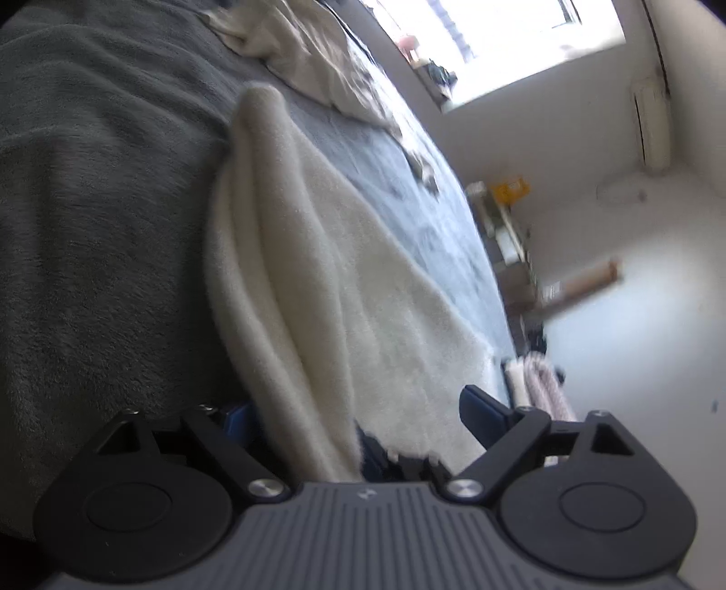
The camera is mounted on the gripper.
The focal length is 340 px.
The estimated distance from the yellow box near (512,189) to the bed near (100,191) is 8.5 ft.
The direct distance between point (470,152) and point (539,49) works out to 3.8 ft.
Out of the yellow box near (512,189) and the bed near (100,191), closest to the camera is the bed.
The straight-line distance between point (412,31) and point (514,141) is 4.1 ft.
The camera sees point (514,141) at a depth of 6.8 ft.
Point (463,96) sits 6.4 ft from the camera.
